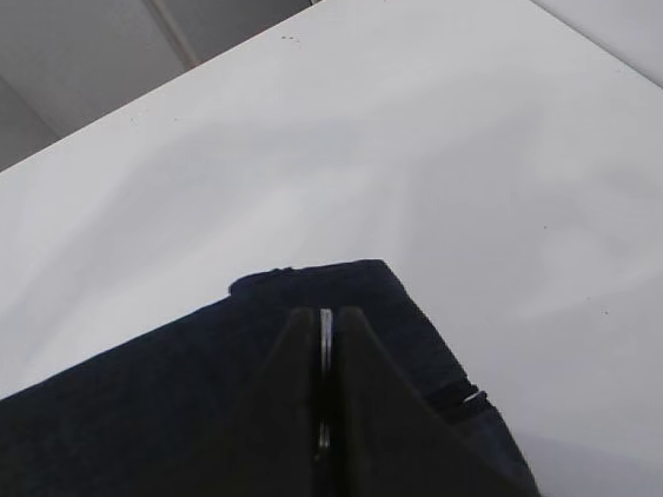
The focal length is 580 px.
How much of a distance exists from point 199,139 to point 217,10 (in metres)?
0.776

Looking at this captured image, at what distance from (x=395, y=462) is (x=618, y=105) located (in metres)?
0.459

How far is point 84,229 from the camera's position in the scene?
0.582 m

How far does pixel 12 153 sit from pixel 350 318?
1.461 meters

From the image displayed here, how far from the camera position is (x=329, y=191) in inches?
19.62

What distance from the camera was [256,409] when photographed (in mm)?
81

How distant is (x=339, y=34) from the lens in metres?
0.642

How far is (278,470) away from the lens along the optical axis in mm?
67

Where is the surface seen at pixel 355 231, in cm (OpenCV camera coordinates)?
(1.9, -1.4, 46.3)

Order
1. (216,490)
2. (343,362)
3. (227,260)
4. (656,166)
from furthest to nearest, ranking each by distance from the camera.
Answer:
(227,260), (656,166), (343,362), (216,490)

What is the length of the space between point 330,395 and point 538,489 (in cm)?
25.3

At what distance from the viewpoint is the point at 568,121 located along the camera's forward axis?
1.502ft

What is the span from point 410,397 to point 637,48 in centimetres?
46.1

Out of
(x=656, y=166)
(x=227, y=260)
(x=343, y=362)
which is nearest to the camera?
(x=343, y=362)

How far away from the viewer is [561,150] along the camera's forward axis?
444 millimetres

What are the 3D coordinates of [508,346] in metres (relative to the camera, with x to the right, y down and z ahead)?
(0.111, 0.061, 0.366)

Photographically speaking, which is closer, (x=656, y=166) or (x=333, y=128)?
(x=656, y=166)

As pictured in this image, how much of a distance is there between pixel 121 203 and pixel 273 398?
0.548m

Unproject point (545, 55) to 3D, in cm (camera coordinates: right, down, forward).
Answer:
(19.0, -17.1, 50.9)

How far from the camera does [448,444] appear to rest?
0.074 metres

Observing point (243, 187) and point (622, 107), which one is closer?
point (622, 107)

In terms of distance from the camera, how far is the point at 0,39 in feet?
3.864

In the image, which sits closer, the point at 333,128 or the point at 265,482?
the point at 265,482
